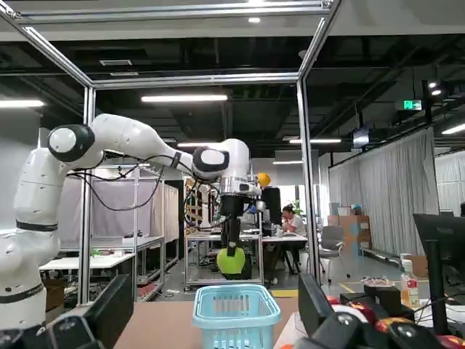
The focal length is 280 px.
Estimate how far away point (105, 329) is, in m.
0.112
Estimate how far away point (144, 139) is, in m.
0.715
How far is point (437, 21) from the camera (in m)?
2.515
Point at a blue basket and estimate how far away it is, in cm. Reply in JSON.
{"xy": [248, 319], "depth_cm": 66.6}
